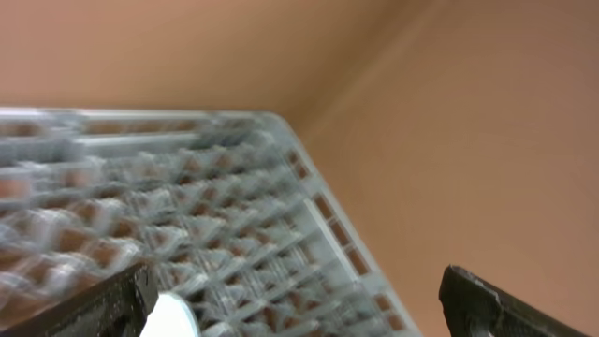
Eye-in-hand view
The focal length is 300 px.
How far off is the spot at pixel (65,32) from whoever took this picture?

26.6 centimeters

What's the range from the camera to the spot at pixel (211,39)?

35.8 centimeters

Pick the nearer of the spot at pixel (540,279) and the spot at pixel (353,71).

the spot at pixel (540,279)

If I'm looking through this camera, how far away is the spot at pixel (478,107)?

48.9 centimeters

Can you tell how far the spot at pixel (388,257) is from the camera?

59.4 centimeters

